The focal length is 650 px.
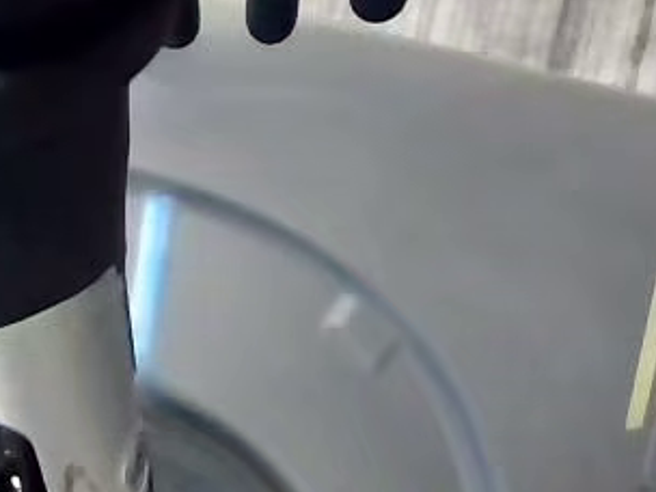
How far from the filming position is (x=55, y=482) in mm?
71

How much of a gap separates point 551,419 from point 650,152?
125mm

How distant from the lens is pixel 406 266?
24.9 centimetres

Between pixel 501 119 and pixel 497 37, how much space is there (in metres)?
0.353

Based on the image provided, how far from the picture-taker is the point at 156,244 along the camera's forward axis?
18.7 centimetres

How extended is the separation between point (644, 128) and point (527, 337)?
104 millimetres

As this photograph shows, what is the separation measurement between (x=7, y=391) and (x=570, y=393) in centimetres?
29.7

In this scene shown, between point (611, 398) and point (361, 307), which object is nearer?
point (361, 307)

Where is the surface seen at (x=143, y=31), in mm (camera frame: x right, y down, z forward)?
(-17, -20, 57)

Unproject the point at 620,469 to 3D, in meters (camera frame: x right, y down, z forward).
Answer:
(0.135, 0.105, 0.359)

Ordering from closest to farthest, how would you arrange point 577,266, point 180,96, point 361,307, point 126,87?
point 126,87, point 180,96, point 361,307, point 577,266

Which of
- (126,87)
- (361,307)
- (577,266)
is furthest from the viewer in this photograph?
(577,266)

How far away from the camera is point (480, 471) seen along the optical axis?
0.974 feet

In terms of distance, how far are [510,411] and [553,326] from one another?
0.040 meters

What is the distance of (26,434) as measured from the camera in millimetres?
67

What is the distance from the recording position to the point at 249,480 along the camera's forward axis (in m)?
0.229

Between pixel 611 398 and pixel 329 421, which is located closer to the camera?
pixel 329 421

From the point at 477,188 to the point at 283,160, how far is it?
0.089 metres

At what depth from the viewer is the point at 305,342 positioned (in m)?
0.229

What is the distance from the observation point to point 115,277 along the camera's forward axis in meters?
0.070

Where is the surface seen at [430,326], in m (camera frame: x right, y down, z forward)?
(0.037, 0.029, 0.262)

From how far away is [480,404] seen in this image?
0.947 ft

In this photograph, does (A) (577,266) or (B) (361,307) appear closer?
(B) (361,307)
